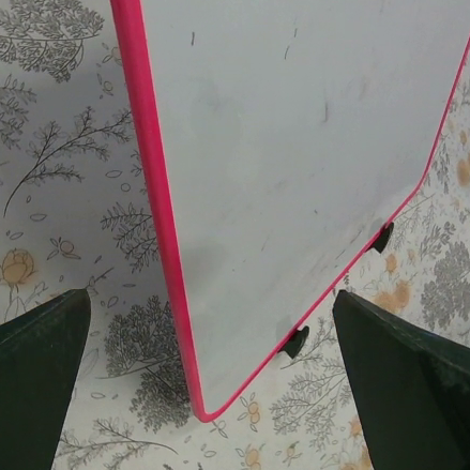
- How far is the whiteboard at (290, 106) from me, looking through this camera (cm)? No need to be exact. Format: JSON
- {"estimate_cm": 18}
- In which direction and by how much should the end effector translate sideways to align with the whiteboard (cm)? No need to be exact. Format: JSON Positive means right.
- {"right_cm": 3}
